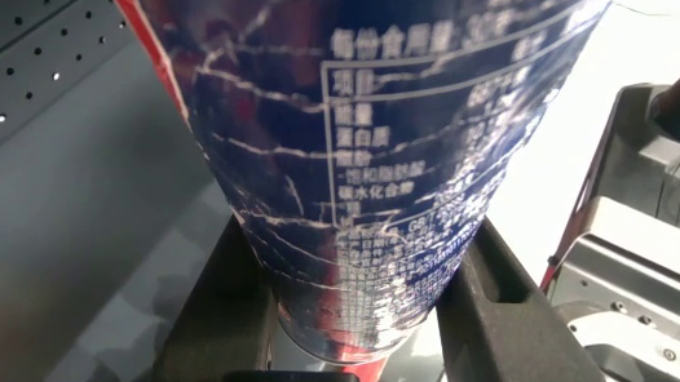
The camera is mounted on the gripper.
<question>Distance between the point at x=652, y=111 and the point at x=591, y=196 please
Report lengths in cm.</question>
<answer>around 13.3 cm</answer>
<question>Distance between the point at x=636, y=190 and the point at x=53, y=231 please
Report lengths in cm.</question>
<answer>around 51.4 cm</answer>
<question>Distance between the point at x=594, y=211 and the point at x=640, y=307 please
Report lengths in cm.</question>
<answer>around 9.4 cm</answer>
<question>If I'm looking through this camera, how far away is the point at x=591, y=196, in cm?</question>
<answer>around 44.0 cm</answer>
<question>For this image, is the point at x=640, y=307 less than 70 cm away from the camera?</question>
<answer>yes</answer>
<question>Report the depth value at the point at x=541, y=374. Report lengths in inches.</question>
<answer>around 2.7 in</answer>
